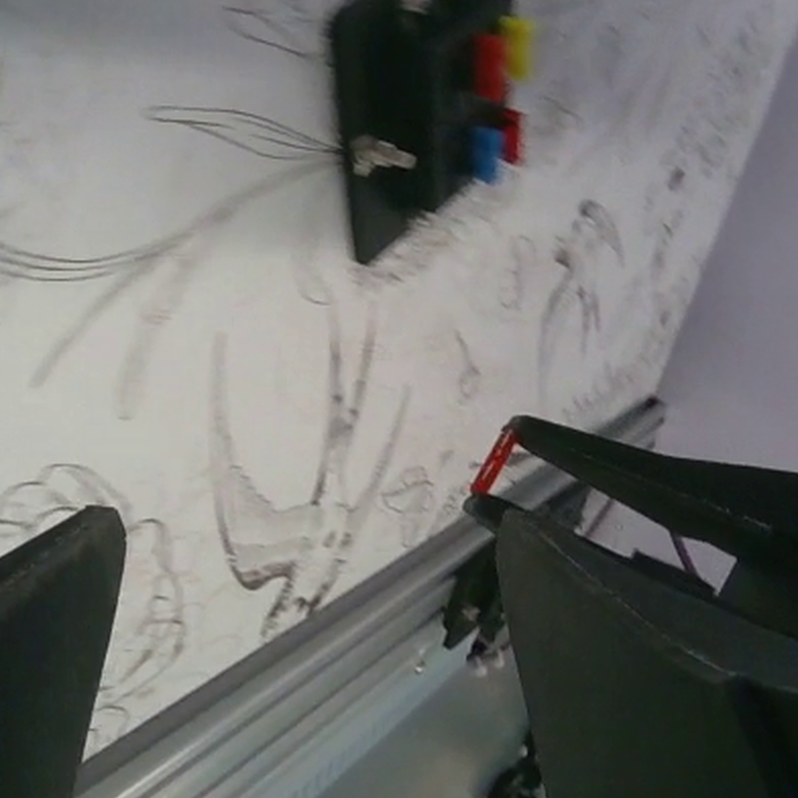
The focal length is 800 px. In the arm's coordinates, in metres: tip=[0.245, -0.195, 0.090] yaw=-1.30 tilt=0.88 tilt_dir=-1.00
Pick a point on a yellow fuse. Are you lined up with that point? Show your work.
Yellow fuse: at (520, 33)
Going straight down, the gripper lands at: (25, 363)
Gap right in the image ≈ 0.172 m
Gap up in the image ≈ 0.054 m
Image right, in the arm's axes = (cos(yaw), sin(yaw)) = (cos(-1.30), sin(-1.30)) = (0.267, -0.964)
Image up, in the arm's axes = (-sin(yaw), cos(yaw)) = (0.964, 0.267)
Move = gap right × image right + gap up × image up = 0.172 × (0.267, -0.964) + 0.054 × (0.964, 0.267) = (0.098, -0.151) m
Target = tip + move = (0.245, -0.195) + (0.098, -0.151) = (0.343, -0.346) m
Distance to move = √(0.098² + (-0.151)²) = 0.180 m
Lined up (within 0.02 m)? 0.180 ≥ 0.02, so no
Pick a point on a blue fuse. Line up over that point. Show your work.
Blue fuse: at (487, 139)
Going straight down, the gripper lands at: (25, 363)
Gap right in the image ≈ 0.163 m
Gap up in the image ≈ 0.022 m
Image right, in the arm's axes = (cos(yaw), sin(yaw)) = (cos(-1.30), sin(-1.30)) = (0.267, -0.964)
Image up, in the arm's axes = (-sin(yaw), cos(yaw)) = (0.964, 0.267)
Move = gap right × image right + gap up × image up = 0.163 × (0.267, -0.964) + 0.022 × (0.964, 0.267) = (0.065, -0.151) m
Target = tip + move = (0.245, -0.195) + (0.065, -0.151) = (0.310, -0.346) m
Distance to move = √(0.065² + (-0.151)²) = 0.164 m
Lined up before moving (within 0.02 m)? 0.164 ≥ 0.02, so no
